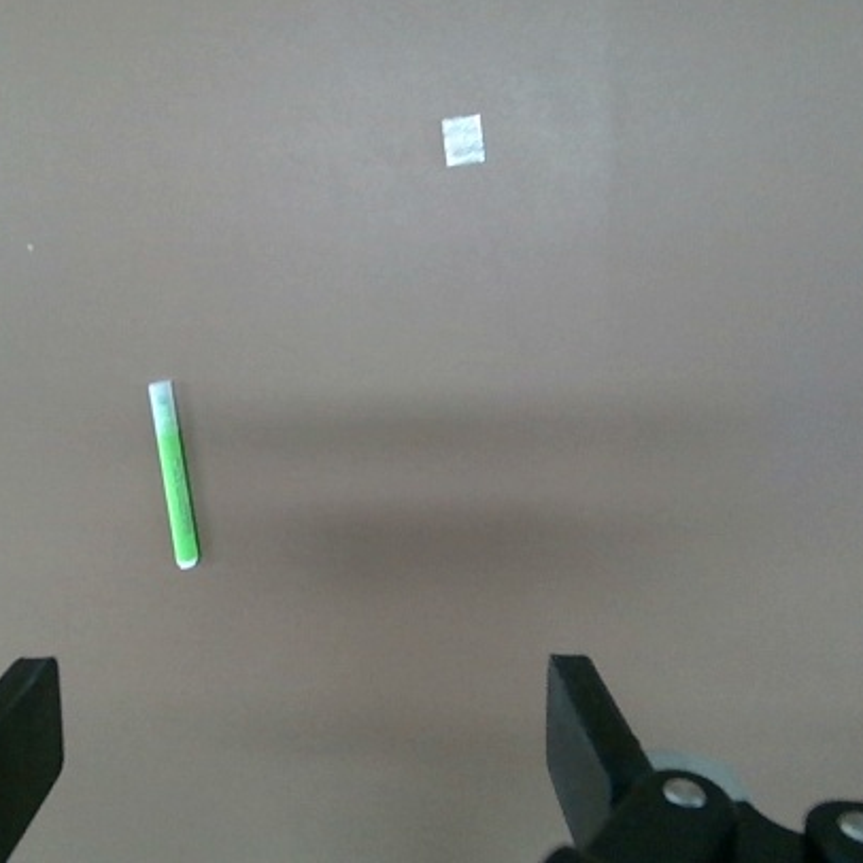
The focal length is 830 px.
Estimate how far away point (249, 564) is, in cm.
58.0
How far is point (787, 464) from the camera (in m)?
0.53
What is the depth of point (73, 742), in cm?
61.8
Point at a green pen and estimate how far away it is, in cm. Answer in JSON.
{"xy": [160, 394], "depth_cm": 56.5}
